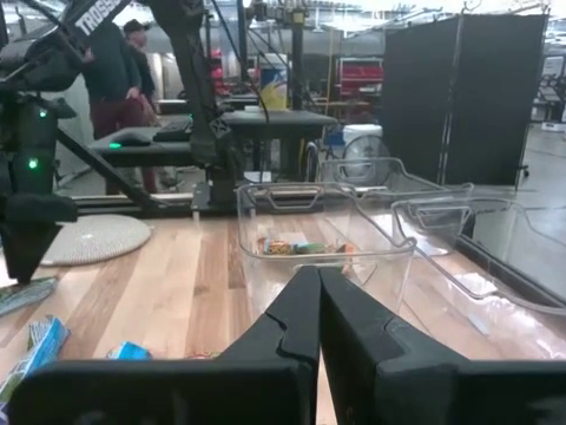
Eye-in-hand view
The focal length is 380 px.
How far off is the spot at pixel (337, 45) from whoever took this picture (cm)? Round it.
Around 382 centimeters.
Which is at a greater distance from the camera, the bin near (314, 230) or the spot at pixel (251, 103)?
the spot at pixel (251, 103)
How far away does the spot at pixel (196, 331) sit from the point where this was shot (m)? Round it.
It's roughly 0.40 meters from the lens.
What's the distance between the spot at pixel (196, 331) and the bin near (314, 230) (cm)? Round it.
I get 33 centimeters.
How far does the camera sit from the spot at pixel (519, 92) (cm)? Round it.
I'd say 347 centimeters.
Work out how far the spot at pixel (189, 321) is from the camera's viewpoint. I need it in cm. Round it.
Estimated at 42 centimeters.
